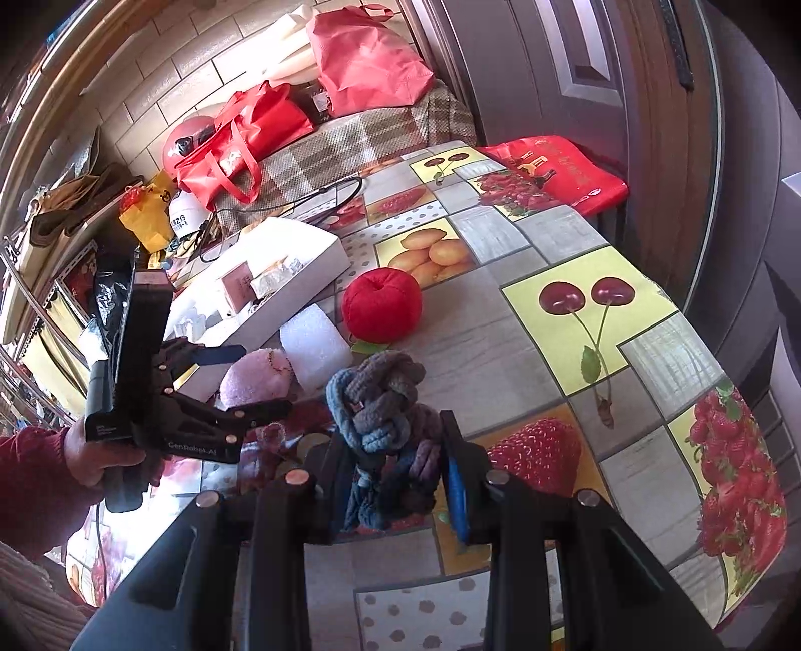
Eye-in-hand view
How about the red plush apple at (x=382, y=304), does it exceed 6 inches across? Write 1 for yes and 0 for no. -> 0
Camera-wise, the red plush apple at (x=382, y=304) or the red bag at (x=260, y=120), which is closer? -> the red plush apple
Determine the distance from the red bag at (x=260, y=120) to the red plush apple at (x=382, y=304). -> 69.5 centimeters
